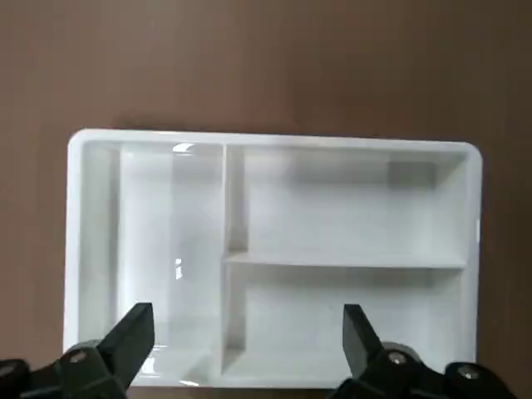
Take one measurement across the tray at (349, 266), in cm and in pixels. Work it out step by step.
True span ≈ 23.6 cm
Edges: (66, 256), (478, 265)
Apparent span = sqrt((478 - 66)^2 + (265 - 256)^2) = 412 px
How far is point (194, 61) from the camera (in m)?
0.214
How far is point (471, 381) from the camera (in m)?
0.085
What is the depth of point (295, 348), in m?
0.215
